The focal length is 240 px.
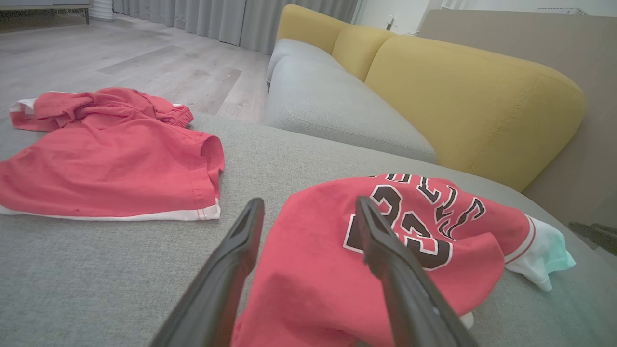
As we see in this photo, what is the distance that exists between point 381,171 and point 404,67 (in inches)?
40.24

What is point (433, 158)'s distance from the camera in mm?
788

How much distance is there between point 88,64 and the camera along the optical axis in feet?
4.480

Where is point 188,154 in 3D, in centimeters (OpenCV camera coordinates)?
(-13.5, -3.2, 26.4)

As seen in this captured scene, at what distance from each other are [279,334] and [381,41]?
5.990 ft

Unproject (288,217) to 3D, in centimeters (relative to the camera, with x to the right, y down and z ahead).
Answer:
(-1.6, 2.8, 19.6)

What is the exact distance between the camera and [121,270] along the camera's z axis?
0.550 ft

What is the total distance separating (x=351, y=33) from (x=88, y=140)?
2.357 m

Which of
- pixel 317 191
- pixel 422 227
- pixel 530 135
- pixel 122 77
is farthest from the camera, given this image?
pixel 122 77

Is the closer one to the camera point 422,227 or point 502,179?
point 422,227

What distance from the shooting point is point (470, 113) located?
74.8 centimetres

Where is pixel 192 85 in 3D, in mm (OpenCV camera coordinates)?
(-774, -653, 1553)

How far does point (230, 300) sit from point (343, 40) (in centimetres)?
267.8

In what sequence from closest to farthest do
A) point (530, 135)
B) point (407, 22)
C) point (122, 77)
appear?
point (530, 135)
point (122, 77)
point (407, 22)

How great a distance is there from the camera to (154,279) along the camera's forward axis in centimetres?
17.0

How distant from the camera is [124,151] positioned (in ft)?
0.754

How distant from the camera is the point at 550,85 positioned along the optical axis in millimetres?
605

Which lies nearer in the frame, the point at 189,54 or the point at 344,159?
the point at 344,159

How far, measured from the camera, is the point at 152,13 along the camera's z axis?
303.1 centimetres

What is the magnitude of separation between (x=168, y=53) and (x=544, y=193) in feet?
8.798

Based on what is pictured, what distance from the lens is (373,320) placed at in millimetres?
163

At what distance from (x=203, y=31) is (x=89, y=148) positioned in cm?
385.6

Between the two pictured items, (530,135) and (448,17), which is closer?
(530,135)
